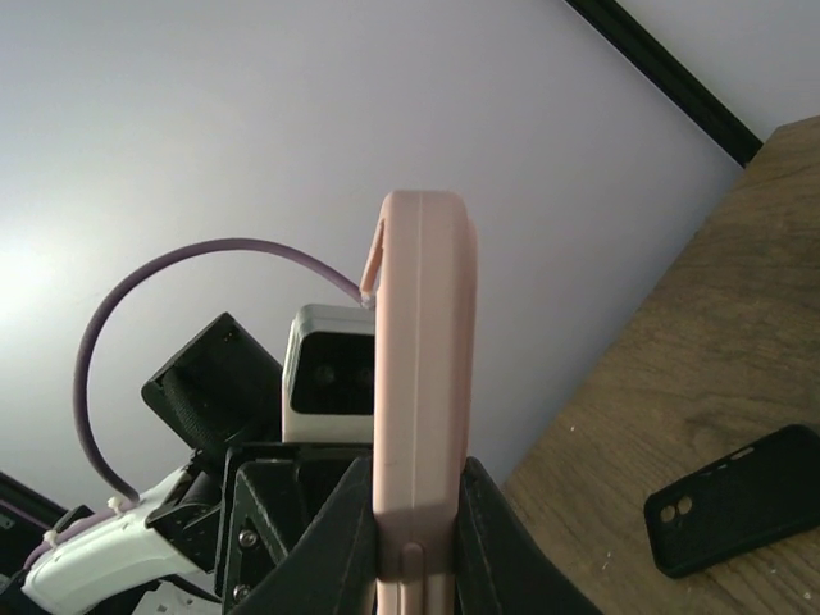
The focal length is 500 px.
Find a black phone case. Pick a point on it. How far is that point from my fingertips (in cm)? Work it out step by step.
Where the fingertips would meet: pixel (415, 487), depth ~ 9.5 cm
Black phone case: pixel (752, 499), depth ~ 37.7 cm
Forward = object depth - fingertip depth = 37.7 - 9.5 = 28.2 cm
Right of the fingertips ~ 26.2 cm
Down from the fingertips ~ 11.2 cm
Straight-line distance = sqrt(forward**2 + right**2 + down**2) = sqrt(28.2**2 + 26.2**2 + 11.2**2) = 40.1 cm
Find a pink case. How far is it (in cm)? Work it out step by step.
Location: (423, 250)
Edges: (376, 402), (469, 402)
Span in pixels = 469 - 376 = 93 px
Actual span ~ 1.4 cm
Distance from the camera = focal length * actual span / span in pixels = 500 * 1.4 / 93 = 7.5 cm
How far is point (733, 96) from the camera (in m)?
0.70
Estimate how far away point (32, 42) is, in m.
0.61
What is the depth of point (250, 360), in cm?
27.8
